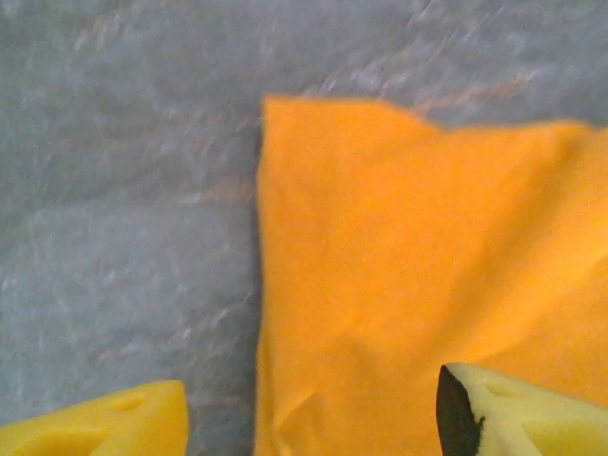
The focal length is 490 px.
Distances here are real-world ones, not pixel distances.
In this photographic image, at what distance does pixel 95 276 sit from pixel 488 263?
15.7cm

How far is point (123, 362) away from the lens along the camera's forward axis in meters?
0.189

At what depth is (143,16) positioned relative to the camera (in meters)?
0.216

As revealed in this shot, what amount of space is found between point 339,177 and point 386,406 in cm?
8.7

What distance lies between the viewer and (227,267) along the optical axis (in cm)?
20.1

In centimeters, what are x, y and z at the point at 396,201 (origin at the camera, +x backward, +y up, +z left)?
(-19.7, 1.1, -3.7)

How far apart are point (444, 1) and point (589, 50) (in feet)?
0.265

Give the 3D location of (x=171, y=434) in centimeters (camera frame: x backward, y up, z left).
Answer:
(-8.3, -3.4, 2.2)

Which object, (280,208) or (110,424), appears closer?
(110,424)

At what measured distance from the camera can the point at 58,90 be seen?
0.670 ft

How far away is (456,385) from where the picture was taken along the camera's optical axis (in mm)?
83

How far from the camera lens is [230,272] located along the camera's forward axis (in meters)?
0.201

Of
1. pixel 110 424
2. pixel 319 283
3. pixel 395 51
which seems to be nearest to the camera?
pixel 110 424

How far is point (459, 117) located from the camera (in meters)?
0.230

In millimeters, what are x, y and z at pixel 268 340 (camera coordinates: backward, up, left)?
(-184, -41, 13)

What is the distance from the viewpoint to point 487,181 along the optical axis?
0.683 feet

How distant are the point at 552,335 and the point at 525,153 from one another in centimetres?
7.8

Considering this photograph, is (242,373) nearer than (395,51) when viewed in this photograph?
Yes

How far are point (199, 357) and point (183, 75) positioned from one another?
120 mm

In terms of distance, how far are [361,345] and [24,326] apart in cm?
12.7

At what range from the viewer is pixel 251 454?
7.47 inches

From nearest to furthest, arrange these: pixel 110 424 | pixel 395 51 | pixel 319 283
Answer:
pixel 110 424 → pixel 319 283 → pixel 395 51
